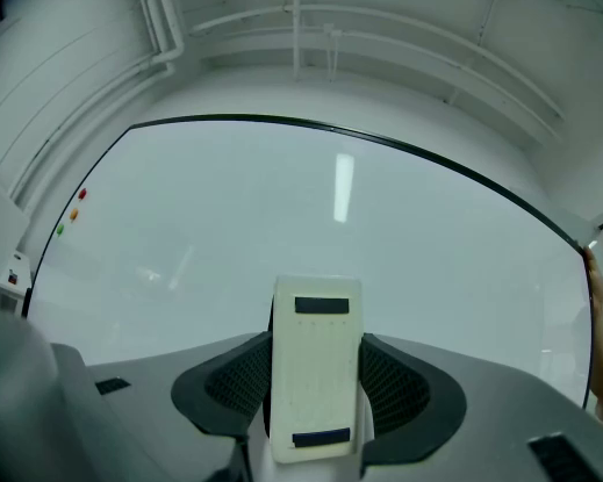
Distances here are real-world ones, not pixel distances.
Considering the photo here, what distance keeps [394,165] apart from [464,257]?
12.9 cm

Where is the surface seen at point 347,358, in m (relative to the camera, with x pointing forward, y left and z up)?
(0.083, -0.024, -0.064)

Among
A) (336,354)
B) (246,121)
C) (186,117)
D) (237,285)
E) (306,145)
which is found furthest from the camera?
(186,117)

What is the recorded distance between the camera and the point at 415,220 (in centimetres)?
14.8

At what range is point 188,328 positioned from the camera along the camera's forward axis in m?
0.126

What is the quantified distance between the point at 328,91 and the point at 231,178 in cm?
131.5

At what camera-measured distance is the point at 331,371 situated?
0.081m

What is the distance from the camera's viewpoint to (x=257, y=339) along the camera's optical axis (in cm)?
8.6

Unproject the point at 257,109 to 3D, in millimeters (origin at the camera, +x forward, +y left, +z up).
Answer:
(918, 282, 784)

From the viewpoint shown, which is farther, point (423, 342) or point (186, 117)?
point (186, 117)

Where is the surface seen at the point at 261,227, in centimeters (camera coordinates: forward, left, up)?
(16.0, 3.6, 1.3)

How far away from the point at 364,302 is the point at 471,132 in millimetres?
1741

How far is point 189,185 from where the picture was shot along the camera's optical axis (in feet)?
0.655

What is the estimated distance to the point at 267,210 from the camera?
0.552ft

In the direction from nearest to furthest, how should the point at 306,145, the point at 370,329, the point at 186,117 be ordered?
the point at 370,329 → the point at 306,145 → the point at 186,117

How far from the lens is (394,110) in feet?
3.025

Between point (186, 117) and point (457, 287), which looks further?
point (186, 117)

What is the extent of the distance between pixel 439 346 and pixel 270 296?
0.459 ft

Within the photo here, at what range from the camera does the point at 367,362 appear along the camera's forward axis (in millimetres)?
77

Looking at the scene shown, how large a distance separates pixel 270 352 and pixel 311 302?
3.7 centimetres

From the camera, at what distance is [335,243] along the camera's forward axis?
14.6 cm

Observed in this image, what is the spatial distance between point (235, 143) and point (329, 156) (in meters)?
0.136
